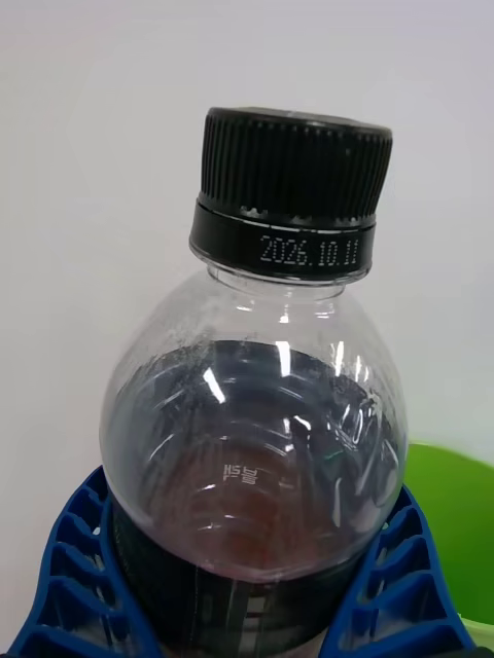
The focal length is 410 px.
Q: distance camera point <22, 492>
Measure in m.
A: ~0.329m
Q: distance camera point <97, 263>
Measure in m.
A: ~0.294m
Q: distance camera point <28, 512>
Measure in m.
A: ~0.333m
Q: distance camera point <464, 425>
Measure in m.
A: ~0.383m
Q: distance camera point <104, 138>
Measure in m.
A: ~0.272m
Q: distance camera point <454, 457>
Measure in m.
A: ~0.336m
